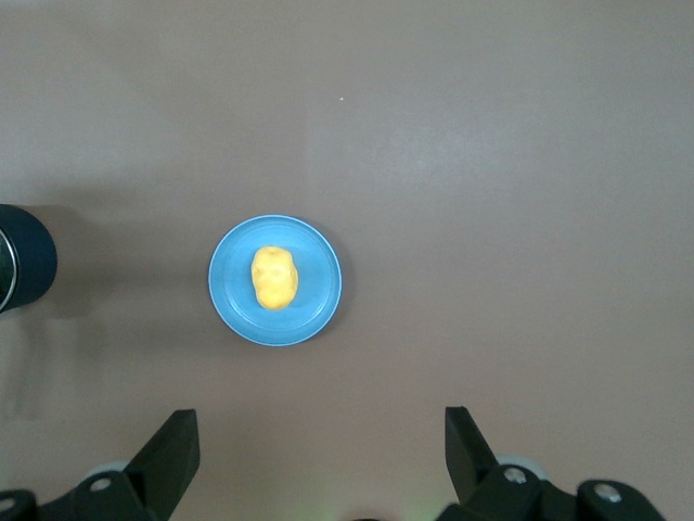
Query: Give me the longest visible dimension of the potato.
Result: Roughly 89mm.
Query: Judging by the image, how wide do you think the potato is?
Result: Roughly 63mm.
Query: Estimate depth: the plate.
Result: Roughly 636mm.
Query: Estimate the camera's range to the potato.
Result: Roughly 579mm.
